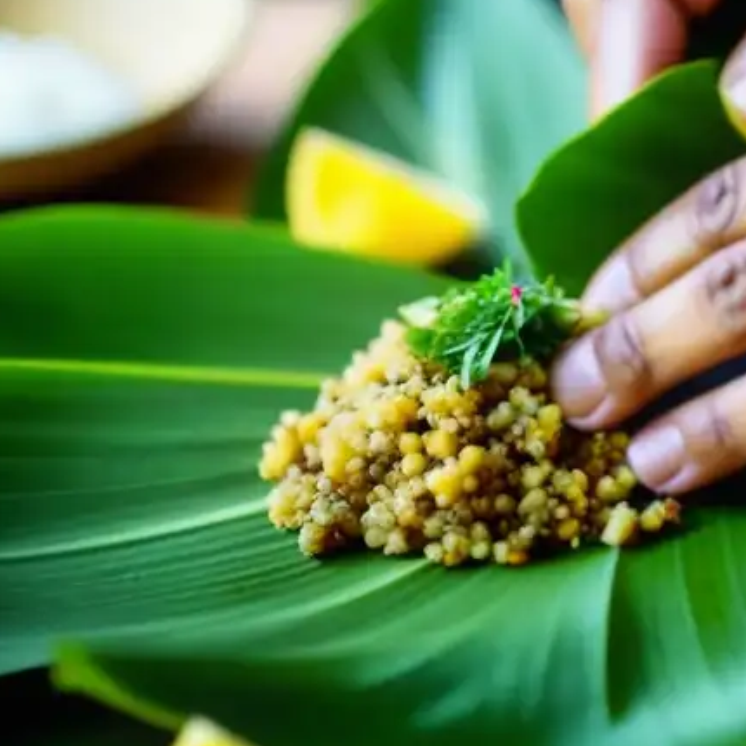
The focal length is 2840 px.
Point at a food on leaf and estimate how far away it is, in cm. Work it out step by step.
Position in the image: (457, 439)
Endpoints: (264, 451), (623, 432)
Span in pixels = sqrt((623 - 264)^2 + (451 - 432)^2) = 360 px
True span: about 7.5 cm
Distance = focal length * true span / span in pixels = 2840 * 7.5 / 360 = 59.2 cm
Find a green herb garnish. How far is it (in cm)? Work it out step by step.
Position in the image: (491, 323)
Endpoints: (408, 335), (580, 311)
Span in pixels = sqrt((580 - 408)^2 + (335 - 311)^2) = 174 px
True span: about 3.6 cm
Distance = focal length * true span / span in pixels = 2840 * 3.6 / 174 = 58.8 cm
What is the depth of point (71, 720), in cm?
55.6
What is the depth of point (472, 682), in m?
0.544
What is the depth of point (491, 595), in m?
0.574
